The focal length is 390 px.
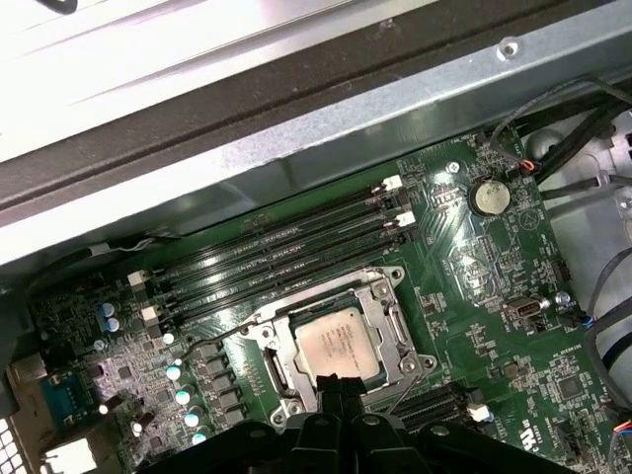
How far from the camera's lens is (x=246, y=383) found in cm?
22.8

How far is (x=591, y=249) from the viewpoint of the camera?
24.3 cm

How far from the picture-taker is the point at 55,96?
248mm

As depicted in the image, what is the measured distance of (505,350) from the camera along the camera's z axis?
0.753 feet

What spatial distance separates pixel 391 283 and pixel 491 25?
162 millimetres

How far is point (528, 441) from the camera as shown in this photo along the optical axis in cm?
23.1

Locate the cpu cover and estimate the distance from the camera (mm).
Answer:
(389, 316), 222 mm

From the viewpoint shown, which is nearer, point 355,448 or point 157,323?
point 355,448

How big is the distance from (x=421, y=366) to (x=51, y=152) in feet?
0.686

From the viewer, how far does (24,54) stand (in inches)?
9.63

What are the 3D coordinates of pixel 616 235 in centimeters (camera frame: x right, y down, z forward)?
(18.9, -0.4, 24.3)

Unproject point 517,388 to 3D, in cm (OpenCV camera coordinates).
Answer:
(12.0, 8.7, 23.0)

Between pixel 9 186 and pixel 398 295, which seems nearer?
pixel 9 186

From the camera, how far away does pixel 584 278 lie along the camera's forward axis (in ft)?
0.797

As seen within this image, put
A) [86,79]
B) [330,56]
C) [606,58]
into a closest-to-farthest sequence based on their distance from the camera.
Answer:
[330,56]
[606,58]
[86,79]

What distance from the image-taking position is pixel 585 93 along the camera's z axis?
0.241 meters

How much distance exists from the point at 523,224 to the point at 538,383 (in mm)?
95

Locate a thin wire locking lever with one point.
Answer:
(212, 342)

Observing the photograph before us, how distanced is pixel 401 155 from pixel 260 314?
0.122 metres
